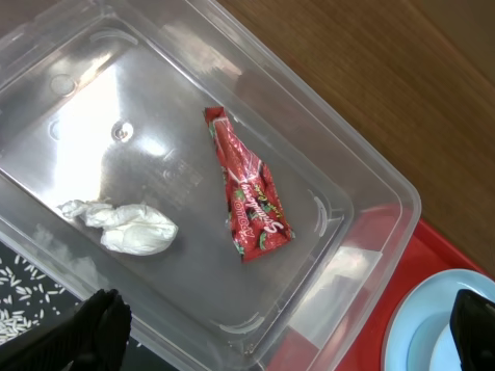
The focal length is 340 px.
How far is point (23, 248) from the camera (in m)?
0.17
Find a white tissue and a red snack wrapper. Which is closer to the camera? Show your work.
White tissue: at (138, 230), depth ≈ 24.7 cm
Red snack wrapper: at (261, 229), depth ≈ 29.6 cm
Depths: 24.7 < 29.6
Answer: white tissue
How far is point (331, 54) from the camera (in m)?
0.37
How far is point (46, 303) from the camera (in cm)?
24.8
